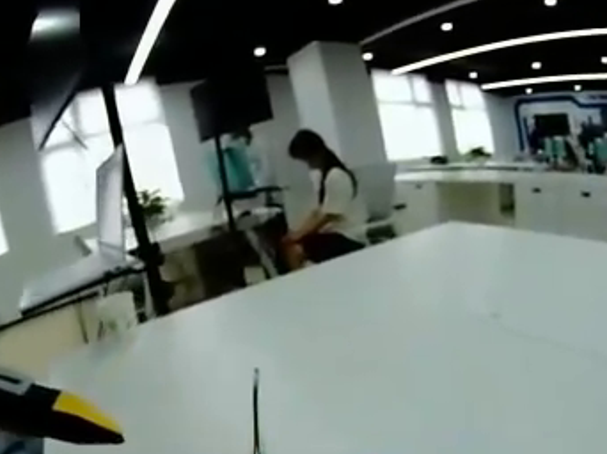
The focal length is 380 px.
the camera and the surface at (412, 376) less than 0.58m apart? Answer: Yes
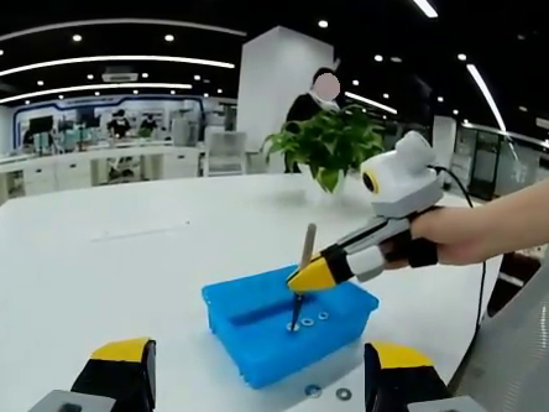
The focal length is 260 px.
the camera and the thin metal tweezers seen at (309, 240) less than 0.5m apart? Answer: Yes
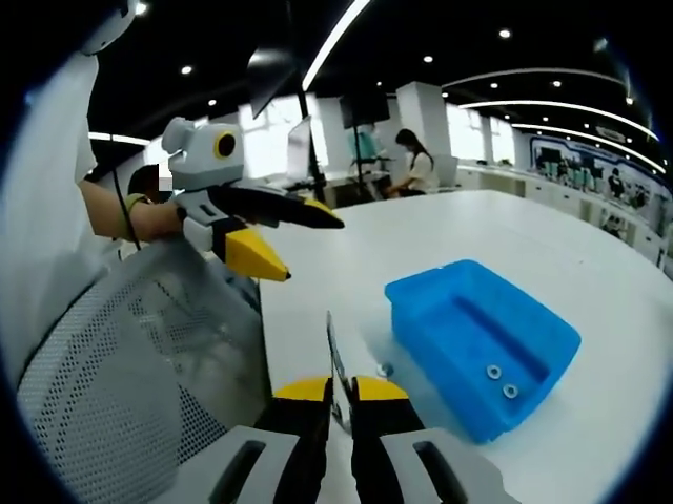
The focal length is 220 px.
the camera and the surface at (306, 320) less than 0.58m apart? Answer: Yes
